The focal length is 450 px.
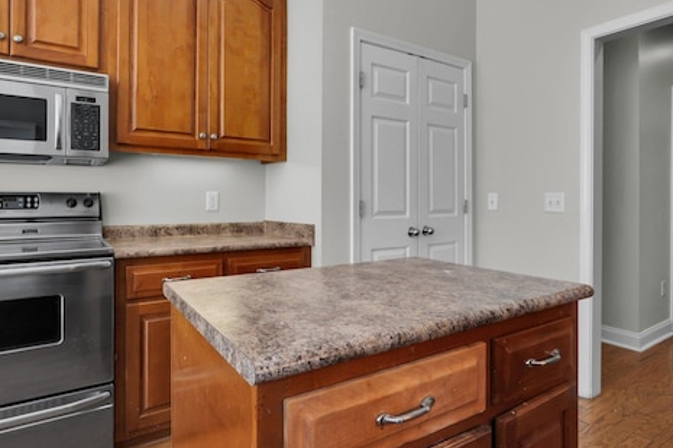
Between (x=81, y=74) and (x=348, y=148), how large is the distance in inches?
55.7

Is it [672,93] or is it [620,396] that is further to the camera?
[672,93]

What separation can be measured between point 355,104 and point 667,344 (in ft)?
10.5

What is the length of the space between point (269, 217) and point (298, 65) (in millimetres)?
1013

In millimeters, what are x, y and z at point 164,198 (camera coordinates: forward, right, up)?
(2712, -1038, 157)

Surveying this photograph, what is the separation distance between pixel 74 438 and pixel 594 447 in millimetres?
2325

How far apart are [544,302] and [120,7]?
7.72ft

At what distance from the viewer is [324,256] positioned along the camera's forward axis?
2.61m

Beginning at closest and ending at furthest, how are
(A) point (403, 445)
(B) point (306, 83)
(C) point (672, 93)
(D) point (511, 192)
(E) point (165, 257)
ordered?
(A) point (403, 445)
(E) point (165, 257)
(B) point (306, 83)
(D) point (511, 192)
(C) point (672, 93)

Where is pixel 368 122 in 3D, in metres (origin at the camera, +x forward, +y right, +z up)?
(2.74, 0.19, 0.63)

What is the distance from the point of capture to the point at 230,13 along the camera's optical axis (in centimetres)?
256

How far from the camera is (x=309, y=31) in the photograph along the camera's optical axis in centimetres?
260

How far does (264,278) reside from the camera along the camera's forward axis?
1318 mm

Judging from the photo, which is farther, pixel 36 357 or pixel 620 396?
pixel 620 396

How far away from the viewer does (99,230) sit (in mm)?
2455

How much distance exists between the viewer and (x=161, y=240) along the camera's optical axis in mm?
2596

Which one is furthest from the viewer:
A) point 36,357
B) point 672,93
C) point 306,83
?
point 672,93

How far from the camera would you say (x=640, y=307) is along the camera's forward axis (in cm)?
355

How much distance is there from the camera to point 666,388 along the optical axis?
9.34 ft

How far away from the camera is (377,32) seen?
2753mm

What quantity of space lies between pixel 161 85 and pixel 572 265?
262cm

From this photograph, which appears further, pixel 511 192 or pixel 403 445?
pixel 511 192

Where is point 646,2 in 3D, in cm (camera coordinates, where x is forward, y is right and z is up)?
(242, 171, 123)
